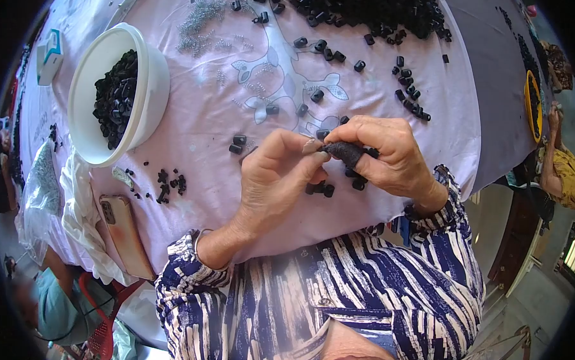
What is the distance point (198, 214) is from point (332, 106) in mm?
220

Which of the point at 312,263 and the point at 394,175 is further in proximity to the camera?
the point at 312,263

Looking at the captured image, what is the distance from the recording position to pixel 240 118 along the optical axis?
0.714 ft

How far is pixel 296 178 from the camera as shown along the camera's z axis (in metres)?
0.187

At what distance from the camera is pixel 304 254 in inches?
10.50

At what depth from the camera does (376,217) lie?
26.6 cm

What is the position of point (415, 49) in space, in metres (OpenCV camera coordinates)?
(0.184, -0.191, 0.193)

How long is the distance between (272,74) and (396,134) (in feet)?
0.489

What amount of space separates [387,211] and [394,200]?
0.065 ft

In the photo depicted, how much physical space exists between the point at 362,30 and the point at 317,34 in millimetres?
66

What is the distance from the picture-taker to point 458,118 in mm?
222

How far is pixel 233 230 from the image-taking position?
0.200 metres

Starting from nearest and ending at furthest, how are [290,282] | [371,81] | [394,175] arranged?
[394,175] < [371,81] < [290,282]

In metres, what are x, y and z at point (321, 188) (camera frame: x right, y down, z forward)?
(0.043, 0.010, 0.245)

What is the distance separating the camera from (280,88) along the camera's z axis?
209 mm

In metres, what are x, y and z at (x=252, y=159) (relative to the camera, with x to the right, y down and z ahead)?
(-0.032, -0.018, 0.176)

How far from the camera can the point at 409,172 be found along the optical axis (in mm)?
153

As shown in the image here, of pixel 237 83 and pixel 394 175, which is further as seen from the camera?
pixel 237 83

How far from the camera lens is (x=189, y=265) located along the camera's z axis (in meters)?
0.206

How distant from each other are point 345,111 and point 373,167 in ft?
0.280

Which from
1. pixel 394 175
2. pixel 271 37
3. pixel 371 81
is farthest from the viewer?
pixel 371 81

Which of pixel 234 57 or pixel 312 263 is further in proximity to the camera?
pixel 312 263

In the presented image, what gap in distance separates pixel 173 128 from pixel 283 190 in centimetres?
15.7
